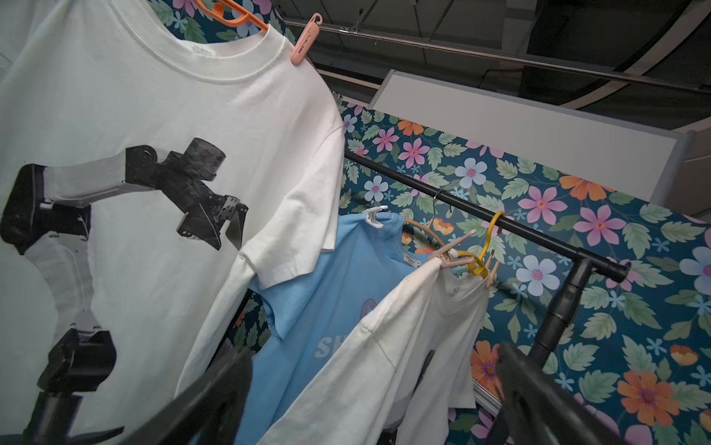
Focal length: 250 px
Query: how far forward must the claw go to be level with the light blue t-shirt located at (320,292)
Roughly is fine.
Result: 23 cm
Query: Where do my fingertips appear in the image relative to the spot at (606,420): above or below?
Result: Above
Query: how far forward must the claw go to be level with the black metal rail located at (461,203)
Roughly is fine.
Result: 35 cm
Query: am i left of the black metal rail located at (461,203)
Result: Yes
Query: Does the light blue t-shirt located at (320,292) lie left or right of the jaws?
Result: Left
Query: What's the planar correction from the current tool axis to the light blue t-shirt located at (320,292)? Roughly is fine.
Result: Left: 7 cm, then down: 18 cm
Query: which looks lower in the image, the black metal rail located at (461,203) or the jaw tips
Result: The jaw tips
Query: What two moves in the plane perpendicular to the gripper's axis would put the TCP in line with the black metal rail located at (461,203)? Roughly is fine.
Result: Right: 17 cm, then down: 9 cm
